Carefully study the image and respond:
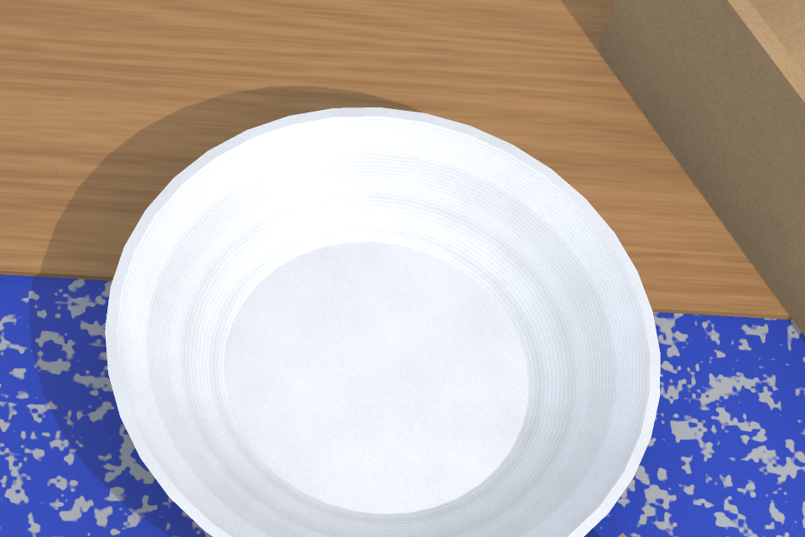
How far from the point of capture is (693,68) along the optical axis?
81.7 cm

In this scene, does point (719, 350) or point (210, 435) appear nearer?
point (210, 435)

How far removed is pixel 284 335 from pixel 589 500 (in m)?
0.099

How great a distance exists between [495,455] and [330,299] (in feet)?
0.213

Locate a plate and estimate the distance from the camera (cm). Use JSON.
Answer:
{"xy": [381, 336], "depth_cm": 79.7}

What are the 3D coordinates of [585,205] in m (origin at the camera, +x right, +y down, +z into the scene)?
(0.052, -0.018, 0.807)

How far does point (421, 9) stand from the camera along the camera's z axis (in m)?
0.861

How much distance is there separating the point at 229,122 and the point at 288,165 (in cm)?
3.4

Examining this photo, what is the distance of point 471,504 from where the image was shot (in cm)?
77.2

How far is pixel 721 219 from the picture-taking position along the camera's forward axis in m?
0.838

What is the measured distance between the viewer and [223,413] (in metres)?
0.776

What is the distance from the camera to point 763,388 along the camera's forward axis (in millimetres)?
814

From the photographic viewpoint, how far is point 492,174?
812 millimetres

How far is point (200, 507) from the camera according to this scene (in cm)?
74.3

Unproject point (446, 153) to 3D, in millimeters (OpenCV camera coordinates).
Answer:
(13, -33, 813)

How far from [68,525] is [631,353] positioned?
0.162 metres

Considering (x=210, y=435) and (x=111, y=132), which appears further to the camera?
(x=111, y=132)
